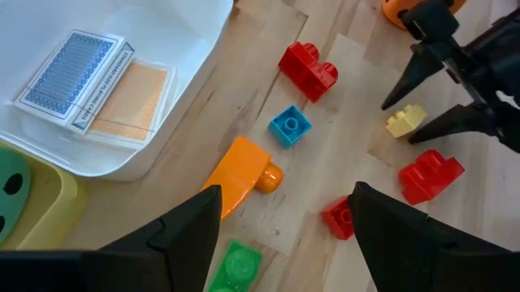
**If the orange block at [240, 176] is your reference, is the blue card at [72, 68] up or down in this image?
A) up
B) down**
A) up

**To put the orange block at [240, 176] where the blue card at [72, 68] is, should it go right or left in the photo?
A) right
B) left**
B) left

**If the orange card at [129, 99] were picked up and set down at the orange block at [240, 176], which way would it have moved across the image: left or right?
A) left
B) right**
B) right

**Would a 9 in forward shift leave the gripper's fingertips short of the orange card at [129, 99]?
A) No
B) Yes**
A) No

